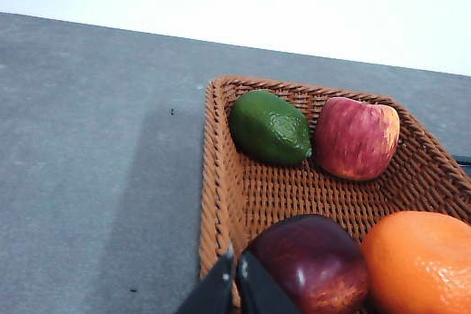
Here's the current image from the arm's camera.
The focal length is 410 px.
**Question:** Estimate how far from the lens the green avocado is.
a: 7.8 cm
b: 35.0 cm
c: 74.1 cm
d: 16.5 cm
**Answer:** b: 35.0 cm

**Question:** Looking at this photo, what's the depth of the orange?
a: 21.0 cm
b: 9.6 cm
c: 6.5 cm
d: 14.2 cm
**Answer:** a: 21.0 cm

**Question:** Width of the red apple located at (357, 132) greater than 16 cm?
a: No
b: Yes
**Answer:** a: No

